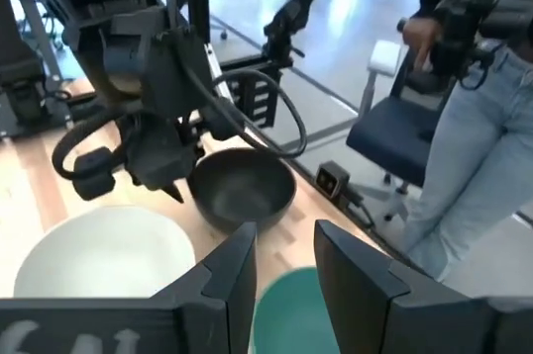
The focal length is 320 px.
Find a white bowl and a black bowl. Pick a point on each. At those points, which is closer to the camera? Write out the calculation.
White bowl: at (116, 251), depth ~ 34.7 cm
Black bowl: at (242, 181), depth ~ 51.6 cm
Comparison: 34.7 < 51.6
Closer: white bowl
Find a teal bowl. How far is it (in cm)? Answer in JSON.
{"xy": [292, 322], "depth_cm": 37.0}
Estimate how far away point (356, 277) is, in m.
0.072
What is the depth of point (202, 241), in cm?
46.5
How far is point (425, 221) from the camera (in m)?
1.075
